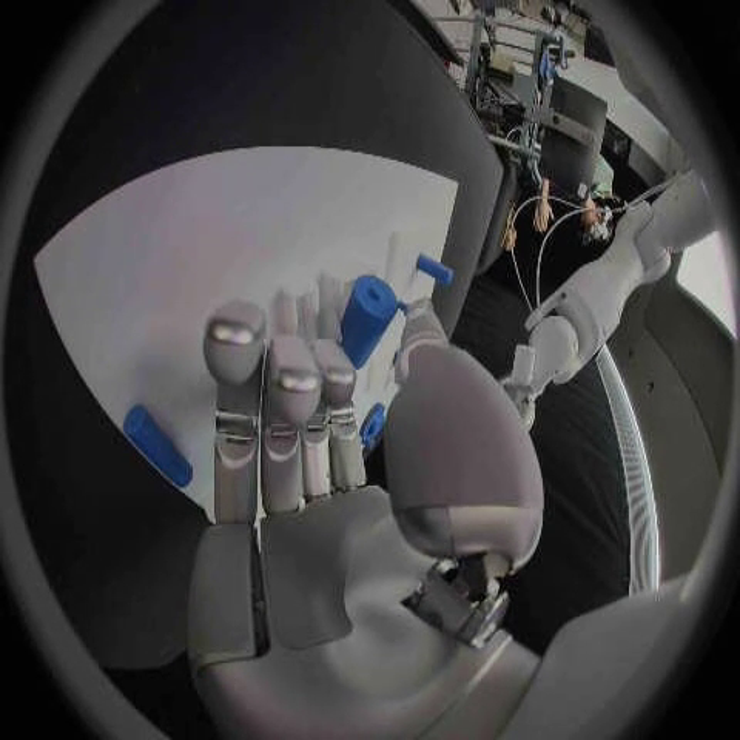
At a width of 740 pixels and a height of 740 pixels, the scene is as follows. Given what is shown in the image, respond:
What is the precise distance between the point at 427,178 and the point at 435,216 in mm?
53

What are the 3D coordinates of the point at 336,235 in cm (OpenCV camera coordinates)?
(-2.1, -7.6, 13.6)

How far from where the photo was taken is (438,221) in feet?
0.815

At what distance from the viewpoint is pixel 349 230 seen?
0.468 feet

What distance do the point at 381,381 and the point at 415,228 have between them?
0.188 meters

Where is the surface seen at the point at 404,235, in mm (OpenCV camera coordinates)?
(40, -111, 199)

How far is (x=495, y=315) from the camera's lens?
1.701 meters

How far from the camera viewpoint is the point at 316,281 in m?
0.141

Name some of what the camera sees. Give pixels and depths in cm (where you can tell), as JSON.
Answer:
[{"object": "thin blue peg", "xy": [435, 273], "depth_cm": 22.7}, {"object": "cylinder", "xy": [369, 319]}]

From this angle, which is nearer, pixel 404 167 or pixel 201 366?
pixel 201 366

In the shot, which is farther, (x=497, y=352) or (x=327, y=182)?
(x=497, y=352)

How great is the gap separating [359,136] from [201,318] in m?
0.136

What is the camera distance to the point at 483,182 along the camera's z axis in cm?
34.3

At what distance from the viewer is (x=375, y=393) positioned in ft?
1.092

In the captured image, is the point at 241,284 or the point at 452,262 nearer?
the point at 241,284

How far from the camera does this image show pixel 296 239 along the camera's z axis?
114mm

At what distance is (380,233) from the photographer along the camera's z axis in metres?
0.170
